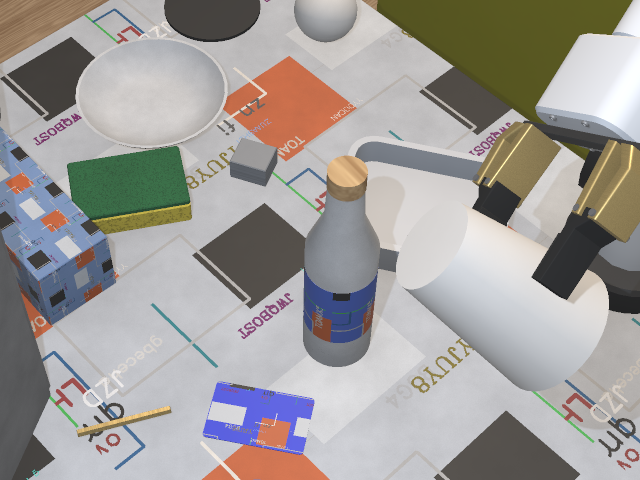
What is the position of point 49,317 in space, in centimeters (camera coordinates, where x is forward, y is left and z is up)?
(105.4, 23.7, -6.8)

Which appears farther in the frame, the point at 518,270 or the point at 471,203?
the point at 471,203

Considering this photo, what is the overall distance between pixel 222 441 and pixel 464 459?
0.202 m

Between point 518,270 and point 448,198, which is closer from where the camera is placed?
point 518,270

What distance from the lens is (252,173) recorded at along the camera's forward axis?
115.4 cm

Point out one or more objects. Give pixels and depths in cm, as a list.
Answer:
- sponge (131, 189): 111.8 cm

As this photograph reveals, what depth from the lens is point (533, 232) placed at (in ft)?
3.737

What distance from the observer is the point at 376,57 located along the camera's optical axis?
1.272 m

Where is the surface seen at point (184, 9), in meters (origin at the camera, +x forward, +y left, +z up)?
(1.303, 0.147, 0.250)

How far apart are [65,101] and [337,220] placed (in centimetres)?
44.0

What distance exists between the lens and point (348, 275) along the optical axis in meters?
0.935

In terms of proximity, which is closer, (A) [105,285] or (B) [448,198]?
(A) [105,285]

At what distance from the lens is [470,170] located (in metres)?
1.160

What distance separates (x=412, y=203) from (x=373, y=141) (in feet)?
0.232

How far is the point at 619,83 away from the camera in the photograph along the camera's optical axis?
27.11 inches

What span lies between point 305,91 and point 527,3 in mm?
411

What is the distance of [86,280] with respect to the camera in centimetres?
105.7

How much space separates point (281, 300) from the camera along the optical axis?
1087 mm
